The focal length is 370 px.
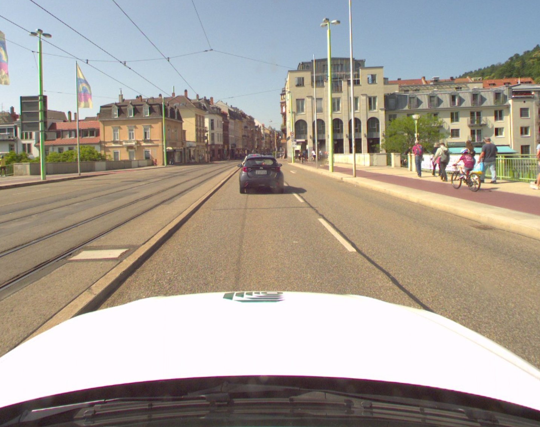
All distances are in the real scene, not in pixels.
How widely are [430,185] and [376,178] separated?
4686 mm

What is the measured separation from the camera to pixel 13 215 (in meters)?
9.52

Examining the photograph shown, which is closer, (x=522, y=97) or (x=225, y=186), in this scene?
(x=225, y=186)

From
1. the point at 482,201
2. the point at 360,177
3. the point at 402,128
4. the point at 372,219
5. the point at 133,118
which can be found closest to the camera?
the point at 372,219

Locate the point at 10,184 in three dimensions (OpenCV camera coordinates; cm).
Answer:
(-1626, -176, 2200)

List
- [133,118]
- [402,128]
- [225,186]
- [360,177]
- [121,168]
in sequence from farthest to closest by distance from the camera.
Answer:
[133,118], [402,128], [121,168], [360,177], [225,186]

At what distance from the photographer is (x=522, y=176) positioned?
14452 mm

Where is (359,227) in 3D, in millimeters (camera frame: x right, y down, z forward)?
(1831, 239, 7861)

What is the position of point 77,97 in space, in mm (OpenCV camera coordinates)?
(-16875, -9951, 29932)

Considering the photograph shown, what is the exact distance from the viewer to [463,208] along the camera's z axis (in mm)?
9066

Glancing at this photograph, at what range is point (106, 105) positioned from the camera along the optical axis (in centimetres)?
6177

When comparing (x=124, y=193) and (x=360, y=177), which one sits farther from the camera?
(x=360, y=177)

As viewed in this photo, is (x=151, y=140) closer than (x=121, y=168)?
No

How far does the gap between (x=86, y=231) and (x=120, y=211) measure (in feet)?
7.92

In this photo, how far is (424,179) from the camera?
1727 cm

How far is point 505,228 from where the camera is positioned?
7.52 m

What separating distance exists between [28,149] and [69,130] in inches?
329

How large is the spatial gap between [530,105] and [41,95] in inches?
2506

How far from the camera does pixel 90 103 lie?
3078 cm

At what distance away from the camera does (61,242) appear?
20.8 feet

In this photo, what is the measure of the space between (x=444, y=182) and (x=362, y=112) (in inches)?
1761

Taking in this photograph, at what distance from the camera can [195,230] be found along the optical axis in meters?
7.57

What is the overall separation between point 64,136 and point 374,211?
66.5 metres
